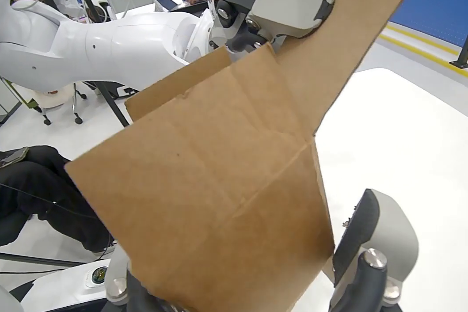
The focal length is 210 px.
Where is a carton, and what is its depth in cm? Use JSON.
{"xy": [210, 192], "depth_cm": 7.5}
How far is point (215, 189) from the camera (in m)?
0.075
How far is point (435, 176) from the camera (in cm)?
33.2
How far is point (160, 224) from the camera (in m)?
0.069
